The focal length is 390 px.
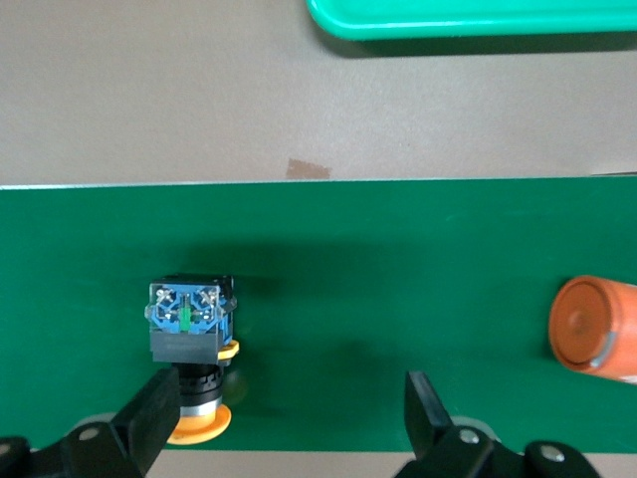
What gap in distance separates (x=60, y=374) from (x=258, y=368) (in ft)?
0.362

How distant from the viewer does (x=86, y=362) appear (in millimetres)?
209

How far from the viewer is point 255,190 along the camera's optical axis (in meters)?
0.194

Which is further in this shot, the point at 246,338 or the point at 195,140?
the point at 195,140

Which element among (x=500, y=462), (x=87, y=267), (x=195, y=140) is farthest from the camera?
(x=195, y=140)

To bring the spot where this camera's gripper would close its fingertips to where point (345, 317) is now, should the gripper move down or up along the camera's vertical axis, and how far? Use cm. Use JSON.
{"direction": "up", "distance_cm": 2.0}

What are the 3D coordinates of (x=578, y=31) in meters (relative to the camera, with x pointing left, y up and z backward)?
(-0.151, 0.122, -0.223)

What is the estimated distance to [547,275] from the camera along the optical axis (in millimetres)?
195

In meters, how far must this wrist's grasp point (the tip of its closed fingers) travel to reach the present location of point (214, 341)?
0.041

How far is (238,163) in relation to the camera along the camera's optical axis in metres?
0.263

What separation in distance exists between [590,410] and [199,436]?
20.1 cm

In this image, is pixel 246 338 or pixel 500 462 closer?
pixel 500 462

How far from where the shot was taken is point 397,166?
0.852ft

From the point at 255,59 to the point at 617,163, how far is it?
25.0 cm

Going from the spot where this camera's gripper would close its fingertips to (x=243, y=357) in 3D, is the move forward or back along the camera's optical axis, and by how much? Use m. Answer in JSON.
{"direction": "forward", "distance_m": 0.042}

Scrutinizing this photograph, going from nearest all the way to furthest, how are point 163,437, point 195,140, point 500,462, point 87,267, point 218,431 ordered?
point 500,462 < point 163,437 < point 218,431 < point 87,267 < point 195,140

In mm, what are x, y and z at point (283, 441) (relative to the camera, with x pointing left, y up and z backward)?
(21, -111, -211)

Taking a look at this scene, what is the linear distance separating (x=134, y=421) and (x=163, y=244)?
0.339 ft

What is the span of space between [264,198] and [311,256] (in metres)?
0.038

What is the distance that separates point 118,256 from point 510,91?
258 millimetres

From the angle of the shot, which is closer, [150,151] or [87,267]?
[87,267]

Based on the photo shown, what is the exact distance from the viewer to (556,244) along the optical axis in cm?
19.2

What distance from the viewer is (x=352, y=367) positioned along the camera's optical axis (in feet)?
0.671

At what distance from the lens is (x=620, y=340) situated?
0.164m

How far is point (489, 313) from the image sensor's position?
0.651 ft

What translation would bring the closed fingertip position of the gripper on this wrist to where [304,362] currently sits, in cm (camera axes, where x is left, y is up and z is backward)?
(-0.2, -0.5, -4.1)

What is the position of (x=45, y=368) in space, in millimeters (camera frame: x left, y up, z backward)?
(152, -71, -210)
